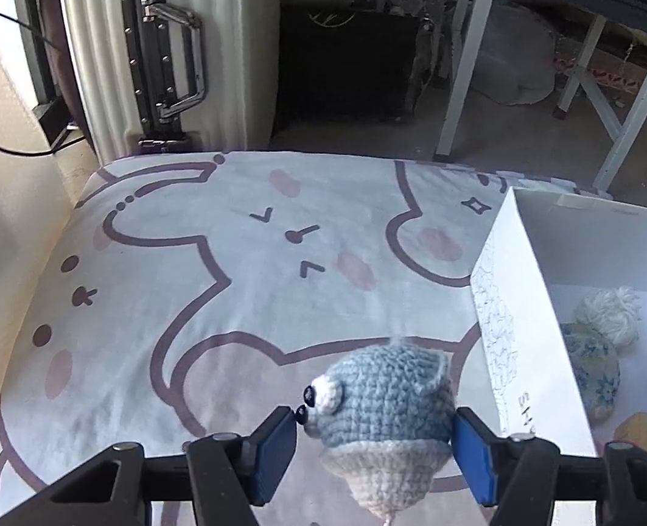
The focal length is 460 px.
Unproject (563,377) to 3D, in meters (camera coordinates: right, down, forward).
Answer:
(0.138, 0.064, 0.229)

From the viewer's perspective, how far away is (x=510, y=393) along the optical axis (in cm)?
29.8

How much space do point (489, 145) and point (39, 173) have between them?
819 millimetres

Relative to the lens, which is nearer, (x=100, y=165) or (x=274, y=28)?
(x=100, y=165)

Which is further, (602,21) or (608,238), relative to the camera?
(602,21)

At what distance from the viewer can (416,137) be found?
868mm

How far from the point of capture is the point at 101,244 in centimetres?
43.4

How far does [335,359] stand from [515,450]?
261 millimetres

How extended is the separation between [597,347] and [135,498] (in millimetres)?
374

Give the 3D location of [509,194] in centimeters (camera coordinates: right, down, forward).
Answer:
(14.2, -5.6, 32.8)

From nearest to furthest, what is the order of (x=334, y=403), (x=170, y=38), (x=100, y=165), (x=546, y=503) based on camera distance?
(x=546, y=503) < (x=334, y=403) < (x=170, y=38) < (x=100, y=165)

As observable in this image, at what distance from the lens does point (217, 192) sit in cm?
47.6

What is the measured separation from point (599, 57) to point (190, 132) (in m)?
1.128

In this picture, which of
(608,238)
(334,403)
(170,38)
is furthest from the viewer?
(170,38)

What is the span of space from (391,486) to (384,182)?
1.335 feet

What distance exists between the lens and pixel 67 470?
28.0 cm

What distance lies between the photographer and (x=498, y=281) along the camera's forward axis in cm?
34.0

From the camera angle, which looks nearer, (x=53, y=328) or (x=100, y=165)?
(x=53, y=328)

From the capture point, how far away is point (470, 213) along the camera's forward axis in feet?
1.571

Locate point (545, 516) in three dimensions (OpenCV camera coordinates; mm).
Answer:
(36, 42, 60)

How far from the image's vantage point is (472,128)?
0.931m

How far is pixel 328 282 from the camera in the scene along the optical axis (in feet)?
1.323

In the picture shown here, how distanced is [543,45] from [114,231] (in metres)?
1.052
